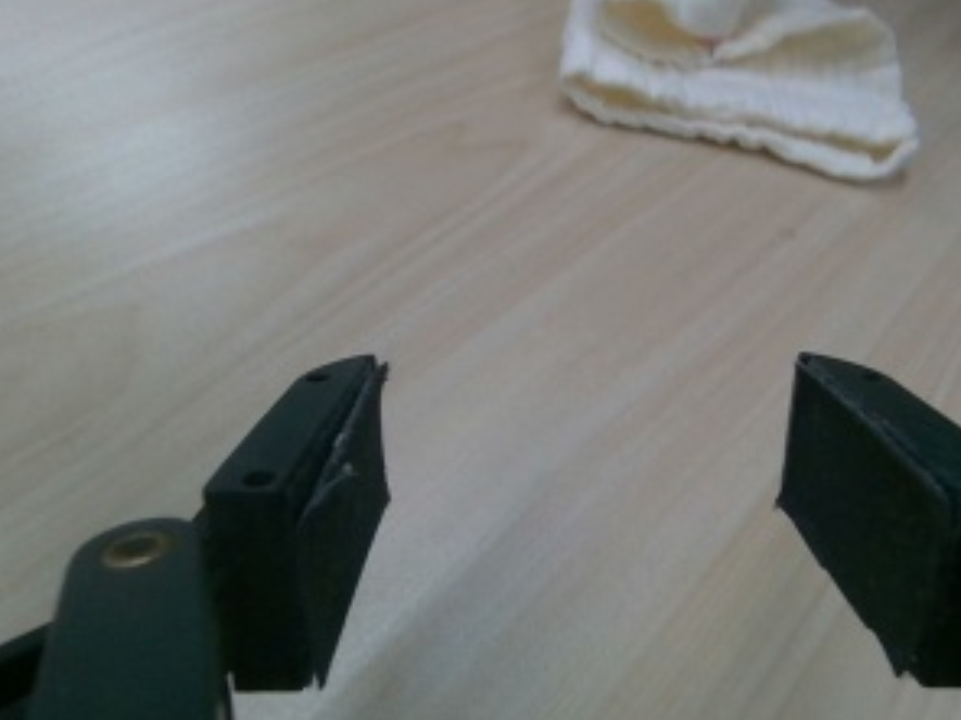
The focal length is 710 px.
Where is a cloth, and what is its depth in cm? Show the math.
Pixel: (718, 53)
Endpoints: (570, 12), (900, 90)
Apparent size = √((900 - 570)² + (90 - 12)²) = 339 px
True size ≈ 13.5 cm
Distance = focal length × true size / apparent size = 710 × 13.5 / 339 = 28.3 cm
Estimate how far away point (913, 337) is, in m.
0.21
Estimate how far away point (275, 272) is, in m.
0.20
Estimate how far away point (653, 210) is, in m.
0.23
